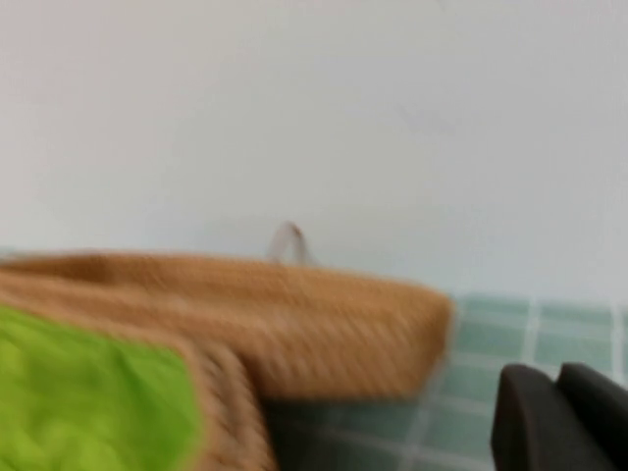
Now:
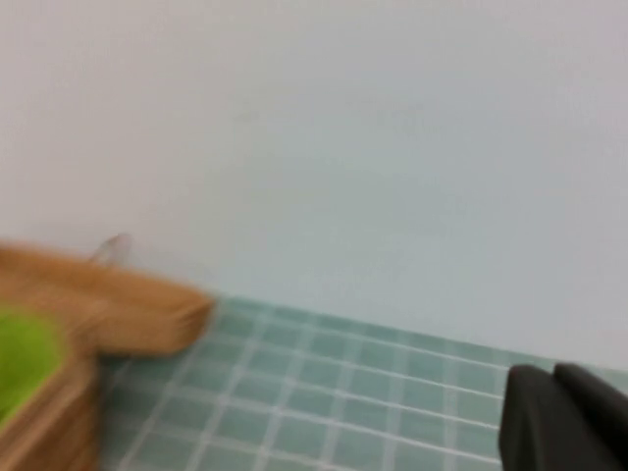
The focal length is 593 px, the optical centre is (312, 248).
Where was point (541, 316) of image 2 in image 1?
out of view
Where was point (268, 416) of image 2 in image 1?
out of view
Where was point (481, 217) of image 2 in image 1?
out of view
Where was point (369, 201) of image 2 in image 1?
out of view
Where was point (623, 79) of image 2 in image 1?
out of view
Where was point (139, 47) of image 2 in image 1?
out of view
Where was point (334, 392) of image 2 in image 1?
out of view
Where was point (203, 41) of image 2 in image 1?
out of view
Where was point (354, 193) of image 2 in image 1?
out of view
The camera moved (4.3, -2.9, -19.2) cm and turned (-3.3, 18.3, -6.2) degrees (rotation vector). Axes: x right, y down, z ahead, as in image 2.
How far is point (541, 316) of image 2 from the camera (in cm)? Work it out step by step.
Match in image 1: out of view, so can't triangulate
Depth: about 58.8 cm
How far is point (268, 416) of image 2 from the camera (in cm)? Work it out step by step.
Match in image 1: out of view, so can't triangulate
Depth: about 48.9 cm
